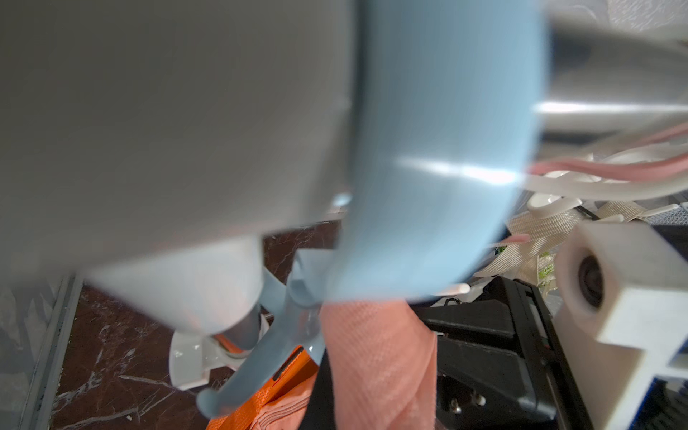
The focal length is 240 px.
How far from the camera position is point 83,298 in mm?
433

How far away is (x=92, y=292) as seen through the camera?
0.44 metres

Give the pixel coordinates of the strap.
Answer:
(380, 365)

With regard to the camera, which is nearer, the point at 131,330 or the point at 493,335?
the point at 493,335

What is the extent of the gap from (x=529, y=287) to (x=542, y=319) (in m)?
0.02

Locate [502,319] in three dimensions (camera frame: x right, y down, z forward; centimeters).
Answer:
(9.0, 5.5, 13.5)

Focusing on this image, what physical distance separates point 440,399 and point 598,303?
9.9 cm

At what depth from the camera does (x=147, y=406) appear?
0.06 m

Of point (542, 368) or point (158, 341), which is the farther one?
point (158, 341)

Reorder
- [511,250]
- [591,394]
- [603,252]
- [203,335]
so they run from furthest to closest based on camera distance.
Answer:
[511,250], [591,394], [603,252], [203,335]

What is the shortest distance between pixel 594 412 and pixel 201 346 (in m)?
0.17

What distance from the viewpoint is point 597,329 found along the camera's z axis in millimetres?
83

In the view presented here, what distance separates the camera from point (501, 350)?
11.8cm

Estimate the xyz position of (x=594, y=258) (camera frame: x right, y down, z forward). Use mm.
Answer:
(95, 16, 91)

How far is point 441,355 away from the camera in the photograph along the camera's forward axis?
0.12 m

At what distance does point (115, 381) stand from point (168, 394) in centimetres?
50.2

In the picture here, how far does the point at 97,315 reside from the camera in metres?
0.43

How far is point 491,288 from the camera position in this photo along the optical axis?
16.0 cm
